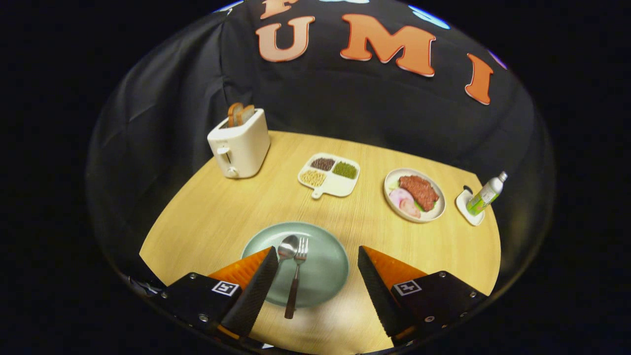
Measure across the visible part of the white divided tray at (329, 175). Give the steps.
Real span: about 16.7 cm
Edges: (300, 170), (354, 185)
Apparent span = sqrt((354 - 300)^2 + (185 - 170)^2) = 56 px
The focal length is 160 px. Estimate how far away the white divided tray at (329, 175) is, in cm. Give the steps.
Distance from the camera = focal length * real span / apparent span = 160 * 16.7 / 56 = 47.7 cm
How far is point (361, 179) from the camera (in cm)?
48.3
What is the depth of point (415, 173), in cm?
46.8
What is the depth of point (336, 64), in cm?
43.0
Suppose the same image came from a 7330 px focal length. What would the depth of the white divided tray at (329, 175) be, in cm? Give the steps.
Distance from the camera = focal length * real span / apparent span = 7330 * 16.7 / 56 = 2185.9 cm
